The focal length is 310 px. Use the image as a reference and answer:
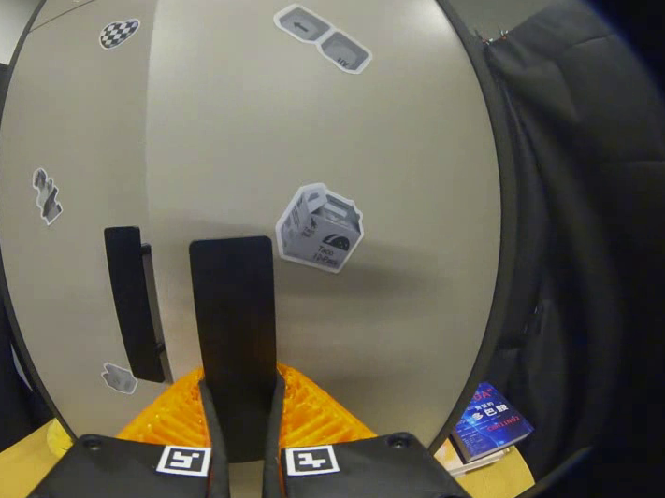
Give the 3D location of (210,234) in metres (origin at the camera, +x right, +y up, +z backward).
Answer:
(-0.059, 0.008, -0.138)

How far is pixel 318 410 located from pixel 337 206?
0.105 metres

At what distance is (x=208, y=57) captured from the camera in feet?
0.398

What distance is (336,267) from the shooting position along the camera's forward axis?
6.06 inches

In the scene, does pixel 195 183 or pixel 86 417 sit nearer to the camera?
pixel 195 183

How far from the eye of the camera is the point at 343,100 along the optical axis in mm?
140

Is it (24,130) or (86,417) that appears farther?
(86,417)

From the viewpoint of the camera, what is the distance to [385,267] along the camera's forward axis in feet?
0.520

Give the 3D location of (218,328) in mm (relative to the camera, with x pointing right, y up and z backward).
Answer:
(-45, -38, -112)

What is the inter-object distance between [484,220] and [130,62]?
25.3 centimetres

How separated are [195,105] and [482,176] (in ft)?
0.549

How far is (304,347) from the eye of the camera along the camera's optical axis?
160mm

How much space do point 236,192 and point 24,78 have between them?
0.836 feet

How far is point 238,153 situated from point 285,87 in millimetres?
48

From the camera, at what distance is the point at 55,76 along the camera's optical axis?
0.118 meters

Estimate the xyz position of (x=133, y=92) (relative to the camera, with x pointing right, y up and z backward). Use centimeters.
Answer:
(-11.7, 11.4, -13.3)

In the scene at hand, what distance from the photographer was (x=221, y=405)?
0.373 ft

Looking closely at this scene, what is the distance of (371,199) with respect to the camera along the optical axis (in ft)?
0.495

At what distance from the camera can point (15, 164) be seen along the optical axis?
128 mm

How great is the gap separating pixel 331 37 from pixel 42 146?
22.3 centimetres
